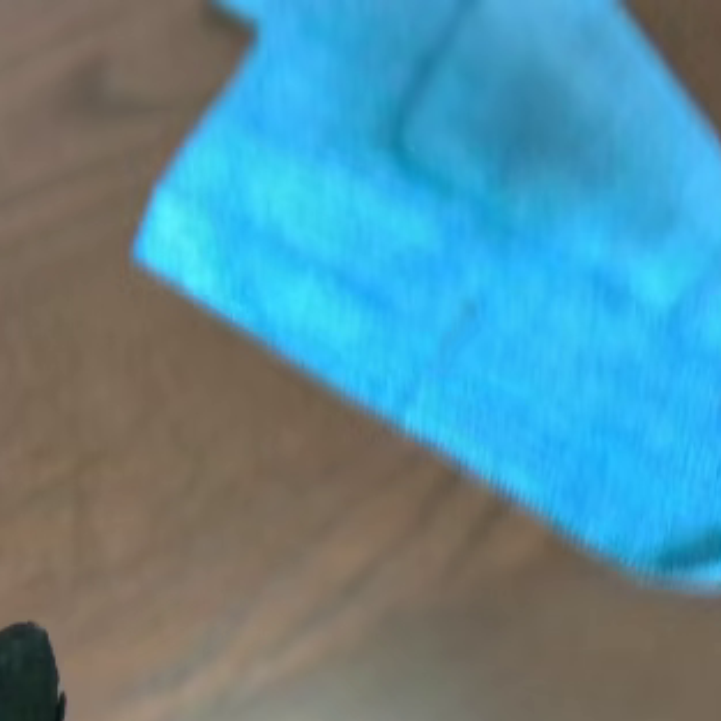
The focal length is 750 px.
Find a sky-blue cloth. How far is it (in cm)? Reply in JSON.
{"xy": [457, 208], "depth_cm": 31.2}
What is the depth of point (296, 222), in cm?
31.8
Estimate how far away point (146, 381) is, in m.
0.320
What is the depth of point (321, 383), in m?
0.315
